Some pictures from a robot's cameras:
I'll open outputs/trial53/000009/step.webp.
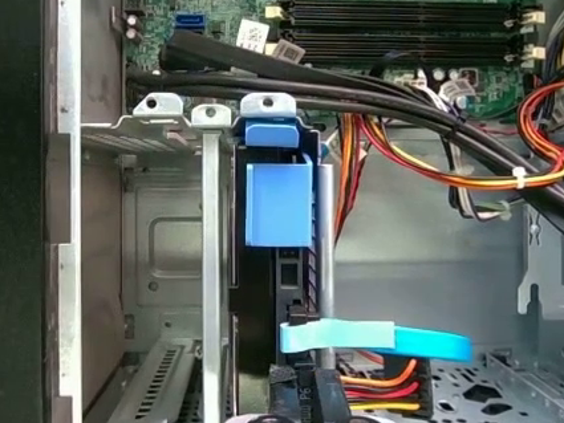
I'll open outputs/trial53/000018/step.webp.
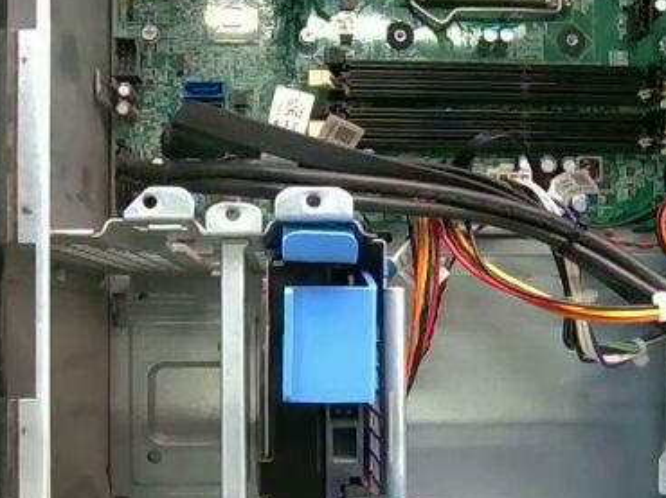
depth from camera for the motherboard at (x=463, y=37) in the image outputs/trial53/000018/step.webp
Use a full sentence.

The motherboard at (x=463, y=37) in the image outputs/trial53/000018/step.webp has a depth from the camera of 31 centimetres.

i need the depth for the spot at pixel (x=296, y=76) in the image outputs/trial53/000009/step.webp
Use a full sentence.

The photo places the spot at pixel (x=296, y=76) in the image outputs/trial53/000009/step.webp at a depth of 23 centimetres.

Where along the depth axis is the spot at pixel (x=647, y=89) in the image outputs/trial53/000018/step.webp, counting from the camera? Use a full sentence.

The scene depth at the spot at pixel (x=647, y=89) in the image outputs/trial53/000018/step.webp is 31 centimetres.

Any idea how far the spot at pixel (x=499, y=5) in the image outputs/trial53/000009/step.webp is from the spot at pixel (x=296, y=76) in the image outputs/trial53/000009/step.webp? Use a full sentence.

Measured point to point, the spot at pixel (x=499, y=5) in the image outputs/trial53/000009/step.webp and the spot at pixel (x=296, y=76) in the image outputs/trial53/000009/step.webp are 15 centimetres apart.

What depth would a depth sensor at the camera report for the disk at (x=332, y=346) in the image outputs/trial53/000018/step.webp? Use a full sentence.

The depth of the disk at (x=332, y=346) in the image outputs/trial53/000018/step.webp is 16 centimetres.

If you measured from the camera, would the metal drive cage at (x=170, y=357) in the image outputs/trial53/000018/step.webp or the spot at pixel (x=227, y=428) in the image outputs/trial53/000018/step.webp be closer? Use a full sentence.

Between the metal drive cage at (x=170, y=357) in the image outputs/trial53/000018/step.webp and the spot at pixel (x=227, y=428) in the image outputs/trial53/000018/step.webp, the one closer to the camera is the spot at pixel (x=227, y=428) in the image outputs/trial53/000018/step.webp.

